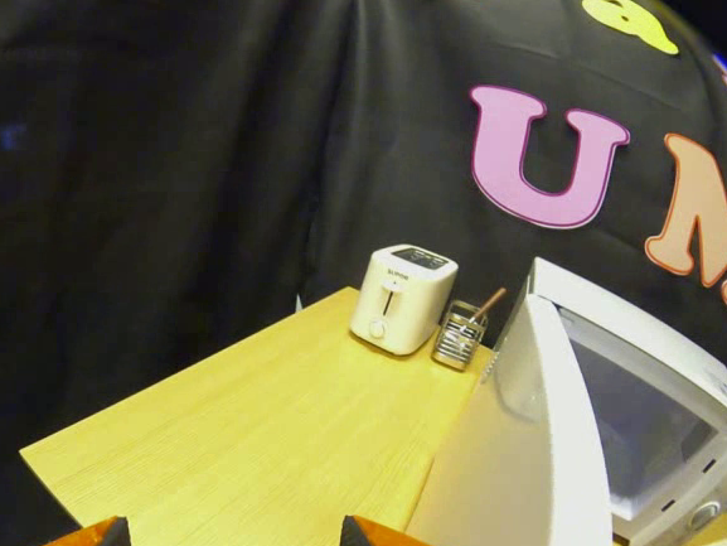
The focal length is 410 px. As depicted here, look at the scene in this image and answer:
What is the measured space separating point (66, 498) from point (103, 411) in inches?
5.28

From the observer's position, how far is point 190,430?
36.7cm

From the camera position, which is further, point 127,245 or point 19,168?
point 127,245

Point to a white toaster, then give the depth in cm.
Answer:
(402, 299), 64.5 cm

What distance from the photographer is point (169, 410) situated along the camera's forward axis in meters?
0.385

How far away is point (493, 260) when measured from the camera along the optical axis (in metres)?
0.846

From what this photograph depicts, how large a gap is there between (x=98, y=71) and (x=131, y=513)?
1.944ft

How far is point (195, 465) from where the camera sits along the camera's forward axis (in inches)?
12.70

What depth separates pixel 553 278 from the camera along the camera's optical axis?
19.36 inches

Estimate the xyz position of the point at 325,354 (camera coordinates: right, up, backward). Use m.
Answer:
(-0.057, -0.145, -0.617)

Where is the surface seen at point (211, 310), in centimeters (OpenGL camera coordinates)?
(-30.8, -8.3, -77.1)

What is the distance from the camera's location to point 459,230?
86.7 centimetres

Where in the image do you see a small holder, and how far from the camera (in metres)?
(463,333), 0.710 metres

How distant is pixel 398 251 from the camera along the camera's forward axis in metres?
0.759

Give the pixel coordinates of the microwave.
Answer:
(660, 394)

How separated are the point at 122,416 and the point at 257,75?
0.674 m

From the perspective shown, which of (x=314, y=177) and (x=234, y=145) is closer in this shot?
(x=234, y=145)

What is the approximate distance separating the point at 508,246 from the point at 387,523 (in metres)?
0.663

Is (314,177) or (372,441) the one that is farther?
(314,177)

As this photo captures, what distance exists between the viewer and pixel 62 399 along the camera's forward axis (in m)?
0.477
